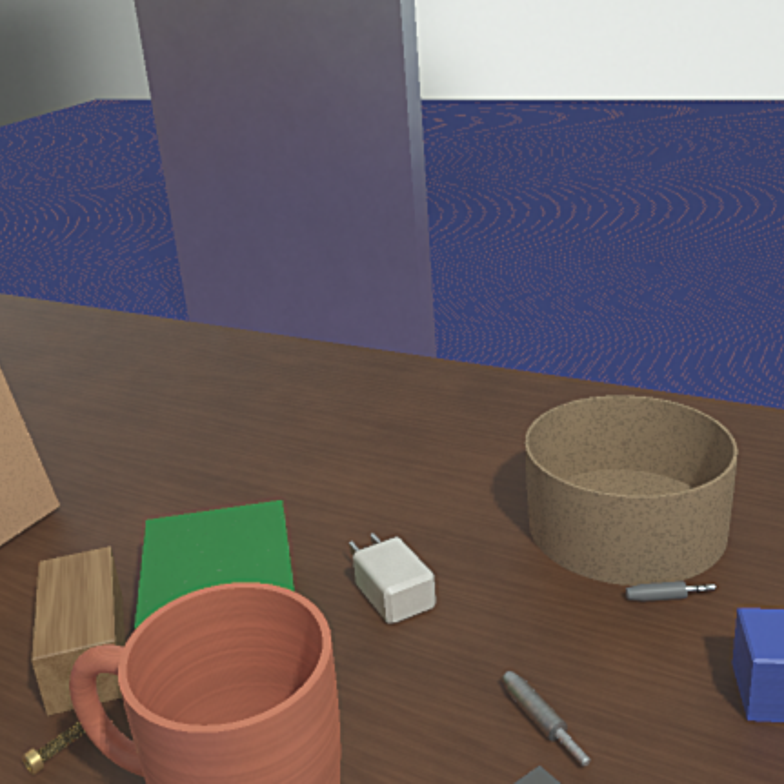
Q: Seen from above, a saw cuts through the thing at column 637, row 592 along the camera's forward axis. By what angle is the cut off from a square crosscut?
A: 3°
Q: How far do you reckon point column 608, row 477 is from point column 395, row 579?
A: 16.1cm
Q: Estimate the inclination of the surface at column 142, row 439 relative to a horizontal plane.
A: 0°
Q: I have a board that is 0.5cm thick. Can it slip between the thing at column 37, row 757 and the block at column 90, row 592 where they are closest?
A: Yes
